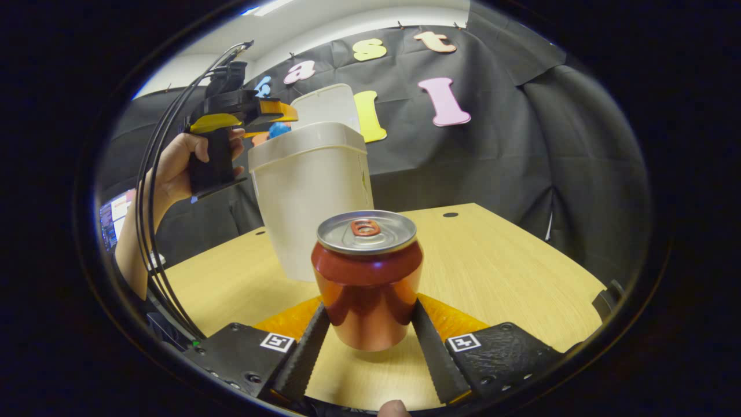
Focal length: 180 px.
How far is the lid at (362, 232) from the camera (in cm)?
9.6
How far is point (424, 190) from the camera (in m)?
0.77
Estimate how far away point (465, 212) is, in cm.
60.6
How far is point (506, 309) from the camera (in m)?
0.15
